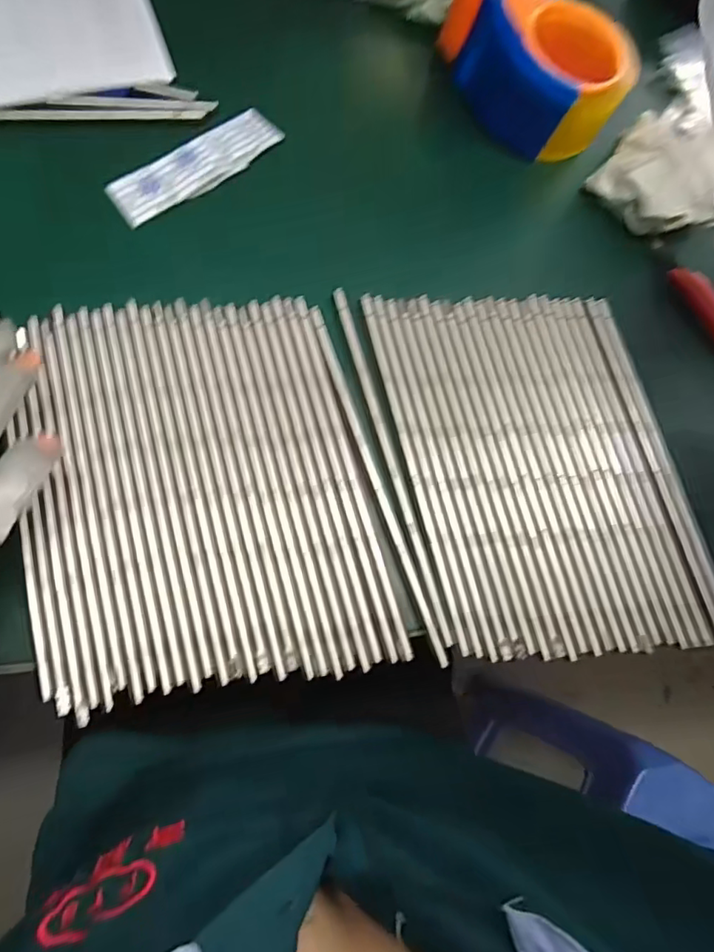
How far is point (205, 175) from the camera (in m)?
0.40
